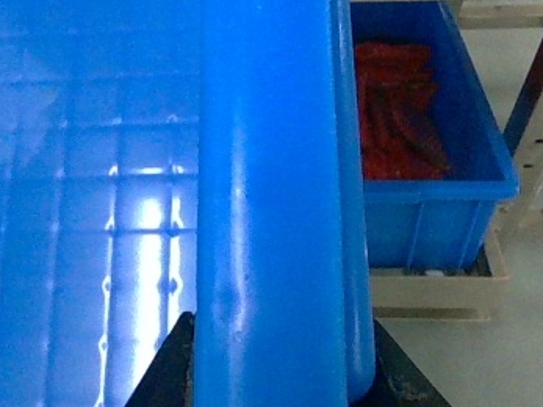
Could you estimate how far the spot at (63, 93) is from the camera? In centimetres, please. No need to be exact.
That's 25 centimetres.

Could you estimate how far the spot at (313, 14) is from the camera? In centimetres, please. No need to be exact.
That's 8 centimetres.

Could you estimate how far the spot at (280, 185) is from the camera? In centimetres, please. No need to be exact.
That's 7 centimetres.

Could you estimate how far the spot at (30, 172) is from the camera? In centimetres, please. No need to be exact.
That's 24 centimetres.

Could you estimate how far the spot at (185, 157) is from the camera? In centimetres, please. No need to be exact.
That's 24 centimetres.

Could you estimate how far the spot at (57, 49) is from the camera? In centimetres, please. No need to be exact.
That's 25 centimetres.

